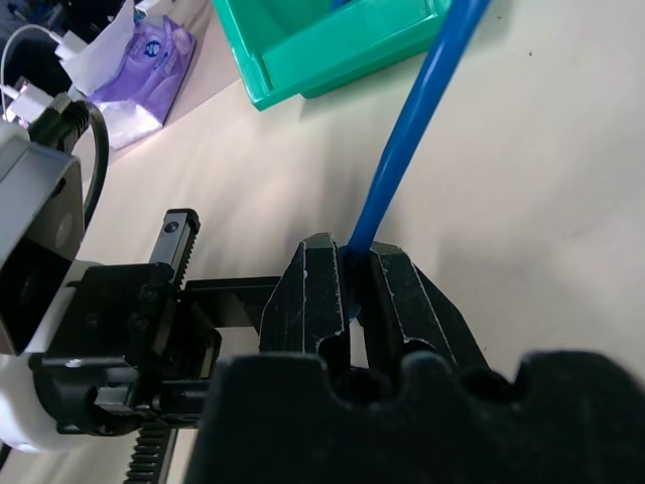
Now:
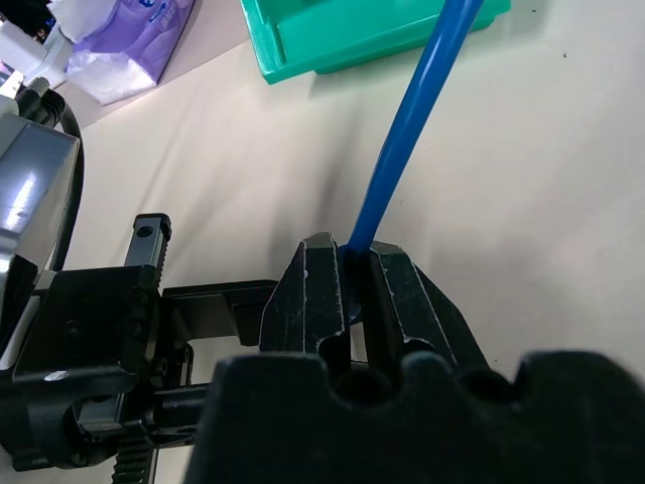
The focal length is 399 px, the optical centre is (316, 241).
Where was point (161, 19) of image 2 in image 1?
[164, 66]
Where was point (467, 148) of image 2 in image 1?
[446, 148]
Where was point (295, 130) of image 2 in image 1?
[289, 151]
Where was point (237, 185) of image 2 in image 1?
[238, 207]
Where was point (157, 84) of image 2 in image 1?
[163, 125]
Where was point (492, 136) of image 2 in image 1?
[469, 134]
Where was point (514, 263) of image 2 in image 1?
[497, 250]
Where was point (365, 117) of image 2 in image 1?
[352, 132]
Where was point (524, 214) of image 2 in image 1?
[504, 202]
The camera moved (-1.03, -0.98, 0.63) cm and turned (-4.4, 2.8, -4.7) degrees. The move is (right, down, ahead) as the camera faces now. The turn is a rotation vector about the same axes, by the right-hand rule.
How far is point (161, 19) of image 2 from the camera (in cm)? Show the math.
Match in image 1: (164, 66)
Lens distortion: small
Without the rotation = (164, 66) rotated by (4.4, -2.8, 4.7) degrees = (152, 11)
Shift in x = 152 − 161 = -9 px, too small to triangulate
Depth ≈ 33.3 cm
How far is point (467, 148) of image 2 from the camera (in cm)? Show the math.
Match in image 1: (446, 148)
Lens distortion: small
Without the rotation = (446, 148) rotated by (4.4, -2.8, 4.7) degrees = (436, 127)
Shift in x = 436 − 467 = -31 px
Pixels from centre = 436 − 316 = 120 px
Depth = (focal length × move right − pixels from centre × move ahead) ÷ shift = (399 × (-1.03) − 120 × 0.63) ÷ (-31) = (-410.97 − 75.6) ÷ (-31) = -486.57 ÷ (-31) = 15.7 cm
